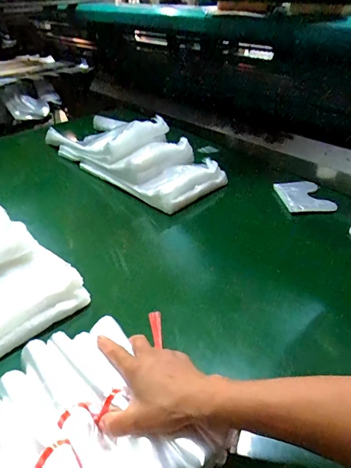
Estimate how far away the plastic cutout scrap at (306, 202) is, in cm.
82.4
